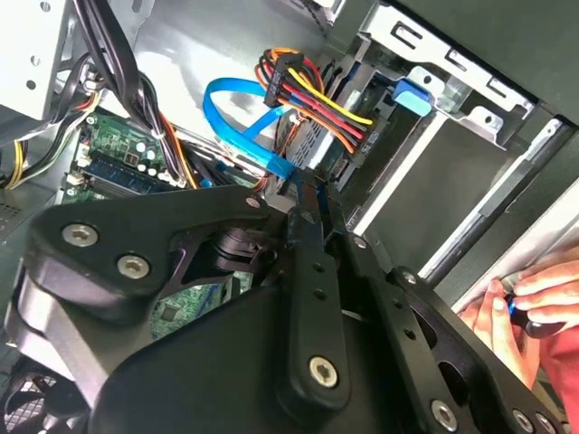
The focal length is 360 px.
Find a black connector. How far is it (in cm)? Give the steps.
Position in the image: (290, 59)
Opposite edges: (274, 106), (292, 53)
Apparent size = √((292 - 274)² + (106 - 53)²) = 56 px
Physical size ≈ 2.4 cm
Depth = focal length · physical size / apparent size = 360 · 2.4 / 56 = 15.4 cm
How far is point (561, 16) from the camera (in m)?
0.128
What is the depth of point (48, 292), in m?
0.067
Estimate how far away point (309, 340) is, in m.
0.069
